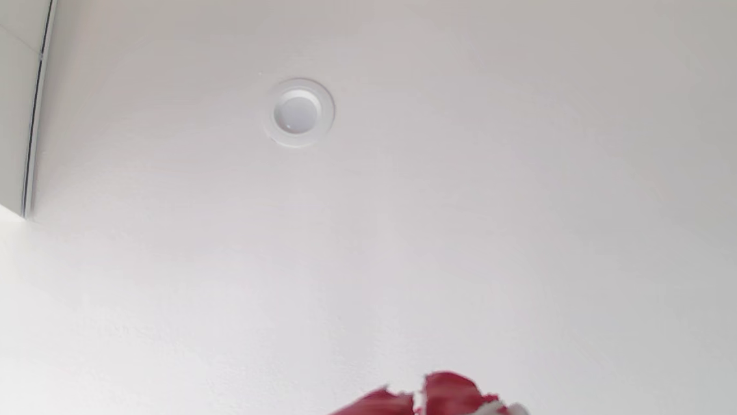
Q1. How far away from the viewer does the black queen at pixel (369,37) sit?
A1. No black queen visible.

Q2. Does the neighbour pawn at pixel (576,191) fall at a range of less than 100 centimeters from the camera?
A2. Not visible.

Q3. Point to the white ceiling.
A3. (506,239)

